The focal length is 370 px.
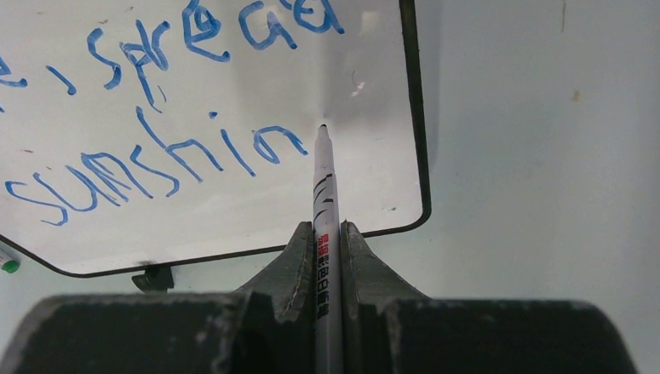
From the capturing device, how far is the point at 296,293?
7.5 cm

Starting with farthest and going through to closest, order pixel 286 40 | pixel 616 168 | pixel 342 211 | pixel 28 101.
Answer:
pixel 616 168 → pixel 342 211 → pixel 28 101 → pixel 286 40

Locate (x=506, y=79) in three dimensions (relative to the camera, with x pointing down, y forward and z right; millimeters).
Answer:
(-77, 262, 127)

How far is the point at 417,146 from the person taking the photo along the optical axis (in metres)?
0.19

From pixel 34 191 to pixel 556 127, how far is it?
34.6 cm

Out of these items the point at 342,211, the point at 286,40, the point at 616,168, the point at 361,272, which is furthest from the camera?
the point at 616,168

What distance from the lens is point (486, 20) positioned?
0.26 m

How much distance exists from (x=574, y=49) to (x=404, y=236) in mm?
179

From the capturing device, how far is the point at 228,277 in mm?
301

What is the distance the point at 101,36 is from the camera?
148mm

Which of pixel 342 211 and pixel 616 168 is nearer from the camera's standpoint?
pixel 342 211

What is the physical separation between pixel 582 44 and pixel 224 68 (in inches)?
9.73

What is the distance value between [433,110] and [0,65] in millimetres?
247

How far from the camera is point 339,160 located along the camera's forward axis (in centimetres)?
20.0

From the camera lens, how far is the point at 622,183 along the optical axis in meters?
0.25

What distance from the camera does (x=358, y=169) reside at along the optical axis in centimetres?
20.5

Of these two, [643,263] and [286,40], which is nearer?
[286,40]

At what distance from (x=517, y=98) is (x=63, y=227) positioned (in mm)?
331

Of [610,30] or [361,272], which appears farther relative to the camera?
[610,30]

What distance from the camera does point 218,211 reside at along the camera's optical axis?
236 mm

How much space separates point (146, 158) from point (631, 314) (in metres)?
0.34

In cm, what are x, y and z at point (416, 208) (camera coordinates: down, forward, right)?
(1.4, 23.1, 5.5)

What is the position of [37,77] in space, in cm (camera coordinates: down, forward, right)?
(-4.9, 16.1, -13.0)
